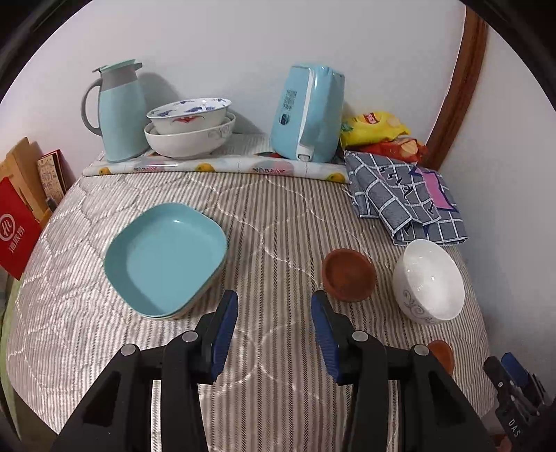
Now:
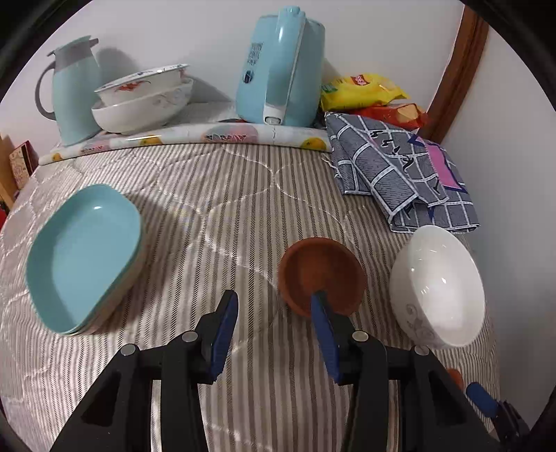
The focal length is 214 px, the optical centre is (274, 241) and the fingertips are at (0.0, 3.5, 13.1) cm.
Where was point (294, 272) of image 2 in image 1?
[329, 274]
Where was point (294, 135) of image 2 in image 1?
[321, 170]
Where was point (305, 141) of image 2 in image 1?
[330, 175]
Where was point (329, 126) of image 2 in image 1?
[348, 164]
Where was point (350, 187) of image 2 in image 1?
[364, 212]
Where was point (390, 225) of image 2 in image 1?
[393, 240]
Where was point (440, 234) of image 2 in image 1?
[428, 245]
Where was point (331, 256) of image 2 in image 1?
[353, 262]
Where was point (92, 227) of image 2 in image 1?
[170, 237]
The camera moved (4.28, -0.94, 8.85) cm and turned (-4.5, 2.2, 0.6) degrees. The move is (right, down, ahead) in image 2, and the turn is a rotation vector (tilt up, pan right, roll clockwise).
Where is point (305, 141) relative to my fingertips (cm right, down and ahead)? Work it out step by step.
Same point in image 1: (330, 175)
Lens distortion: too large to triangulate
Depth by eye ≈ 28.5 cm
Right of the camera ≈ 4.5 cm
Down from the camera ≈ -14.6 cm
Offset = (right, down, depth) - fingertips = (4.5, -14.6, 28.5) - (0.0, 3.5, 13.1) = (4.5, -18.1, 15.4) cm
Would closing now pinch that exact spot? no
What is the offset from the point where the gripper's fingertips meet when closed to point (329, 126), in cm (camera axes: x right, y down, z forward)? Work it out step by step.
Same point in image 1: (348, 164)
Lens distortion: too large to triangulate
Depth by eye ≈ 26.7 cm
Right of the camera ≈ 7.9 cm
Down from the camera ≈ -16.4 cm
Offset = (right, down, depth) - fingertips = (7.9, -16.4, 26.7) - (0.0, 3.5, 13.1) = (7.9, -19.9, 13.6) cm
Would closing now pinch that exact spot? no
